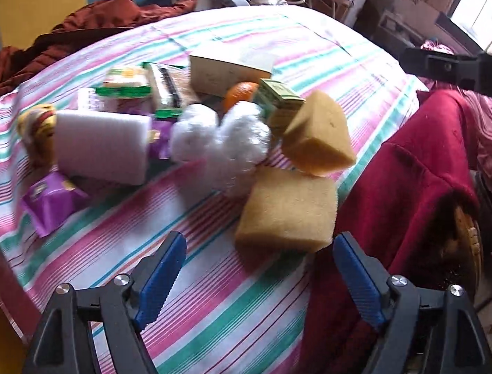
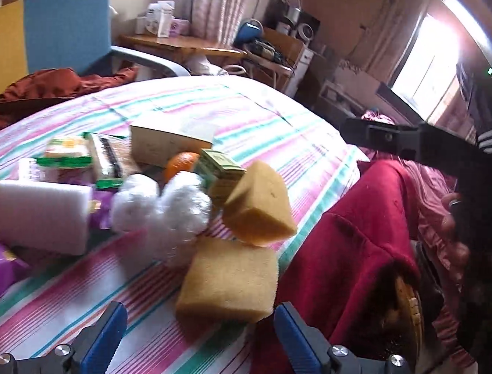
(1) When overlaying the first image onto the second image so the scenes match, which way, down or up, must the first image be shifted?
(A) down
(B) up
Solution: (A) down
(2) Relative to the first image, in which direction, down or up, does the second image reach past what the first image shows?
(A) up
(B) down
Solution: (A) up
